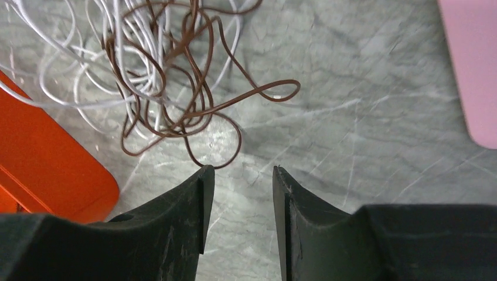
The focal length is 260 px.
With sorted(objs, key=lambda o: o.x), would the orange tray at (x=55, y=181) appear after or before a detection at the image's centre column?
before
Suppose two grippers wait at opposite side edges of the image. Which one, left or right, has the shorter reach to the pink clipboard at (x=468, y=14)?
right
